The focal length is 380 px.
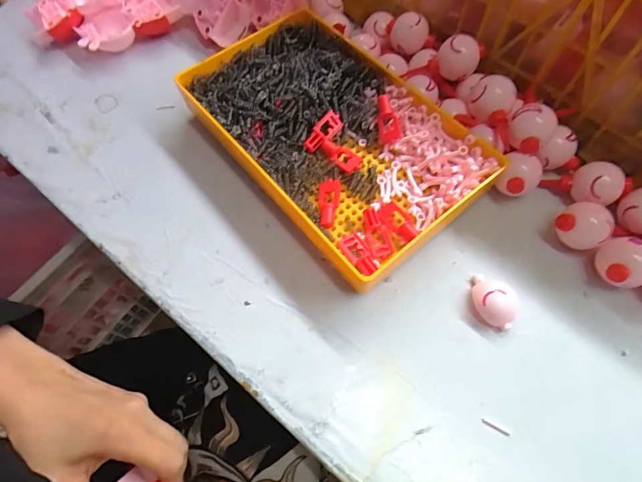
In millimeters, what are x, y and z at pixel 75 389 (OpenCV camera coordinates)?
(-180, 108, 280)

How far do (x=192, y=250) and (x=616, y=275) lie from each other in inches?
12.01

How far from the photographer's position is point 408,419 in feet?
0.812

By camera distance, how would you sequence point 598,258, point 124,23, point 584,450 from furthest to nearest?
point 124,23, point 598,258, point 584,450

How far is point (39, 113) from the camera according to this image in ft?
1.215

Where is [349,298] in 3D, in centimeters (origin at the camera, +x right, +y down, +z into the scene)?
(2.1, 4.2, 28.3)

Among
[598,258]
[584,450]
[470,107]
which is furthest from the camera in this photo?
[470,107]

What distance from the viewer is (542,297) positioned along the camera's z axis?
28.5cm

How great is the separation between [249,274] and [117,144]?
7.31 inches

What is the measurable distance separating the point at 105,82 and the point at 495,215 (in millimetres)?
394

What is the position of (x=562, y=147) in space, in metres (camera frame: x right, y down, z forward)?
(0.192, -0.074, 0.309)

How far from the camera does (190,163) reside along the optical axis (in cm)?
34.6

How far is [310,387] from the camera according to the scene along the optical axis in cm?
25.7

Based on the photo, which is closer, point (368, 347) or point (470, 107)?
point (368, 347)

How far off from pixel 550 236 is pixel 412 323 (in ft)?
0.435

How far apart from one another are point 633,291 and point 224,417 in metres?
0.341

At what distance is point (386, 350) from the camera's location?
10.45 inches

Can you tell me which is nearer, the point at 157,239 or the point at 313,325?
the point at 313,325

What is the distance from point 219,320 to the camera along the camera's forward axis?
27.7 centimetres

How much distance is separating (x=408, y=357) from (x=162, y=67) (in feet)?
1.224

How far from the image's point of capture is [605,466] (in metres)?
0.235

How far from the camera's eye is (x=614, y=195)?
294 mm

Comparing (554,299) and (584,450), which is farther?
(554,299)
